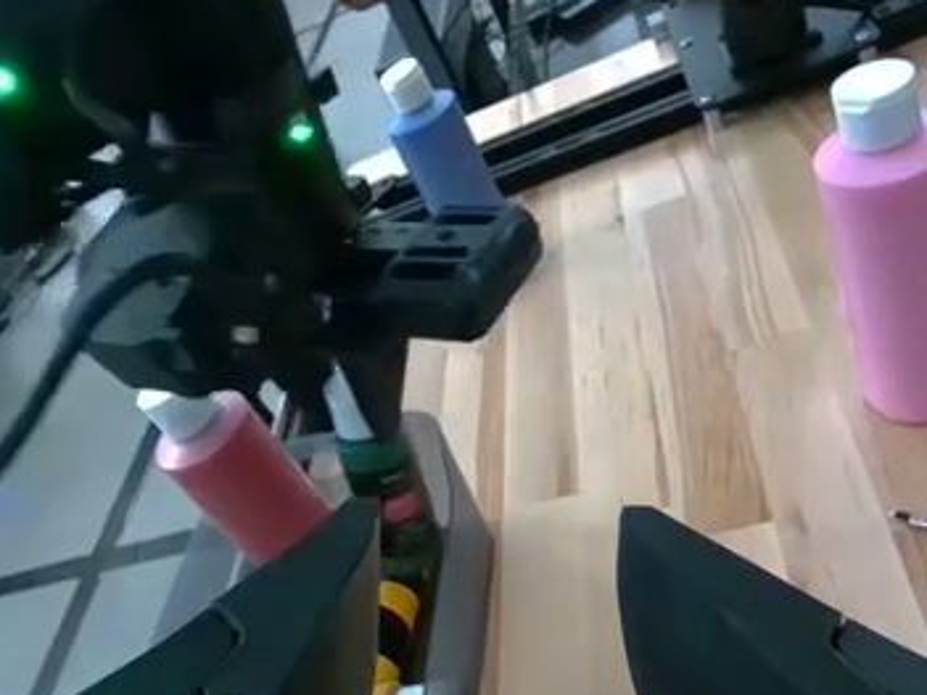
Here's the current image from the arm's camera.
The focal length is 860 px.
Q1. I need the approach-axis distance from the fingertips to the white cap @ (x=875, y=93). (Unit: cm) No need to be exact.
A1. 22

Q2. Sideways distance, fingertips to the white cap @ (x=875, y=93)? (Unit: cm) No need to be exact. Count right as positive.
A2. +15

Q3. In the tool frame, where vertically is the white cap @ (x=875, y=93) compared with the gripper's line of pointing? (Unit: cm) No need to be exact. Use signs: + is down.
A3. -6

